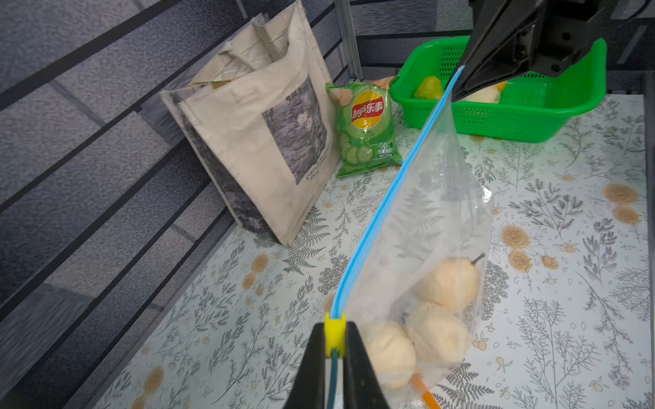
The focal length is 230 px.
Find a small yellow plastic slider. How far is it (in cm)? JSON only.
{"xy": [335, 326], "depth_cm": 9.0}
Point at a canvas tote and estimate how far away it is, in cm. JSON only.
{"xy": [253, 112], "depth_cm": 35.1}
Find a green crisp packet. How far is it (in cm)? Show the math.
Location: (365, 124)
Edge pixels: (338, 129), (392, 123)
Size in pixels = √((392 − 338)² + (129 − 123)²) = 54 px
Physical size ≈ 12.3 cm
Distance from the camera = focal length × physical size / size in pixels = 230 × 12.3 / 54 = 52.4 cm
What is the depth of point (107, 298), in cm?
43.6
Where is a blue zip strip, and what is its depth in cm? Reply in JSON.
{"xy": [351, 274], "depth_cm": 10.2}
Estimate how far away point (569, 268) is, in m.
0.342
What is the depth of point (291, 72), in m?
0.348
